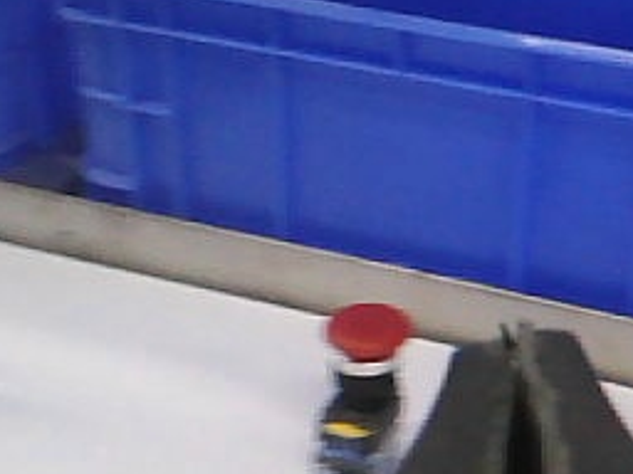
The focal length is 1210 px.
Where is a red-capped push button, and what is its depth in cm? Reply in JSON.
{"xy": [367, 334], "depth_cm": 51.9}
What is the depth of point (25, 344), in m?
0.631
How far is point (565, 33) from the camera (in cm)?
90.8
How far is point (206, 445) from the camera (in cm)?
56.3
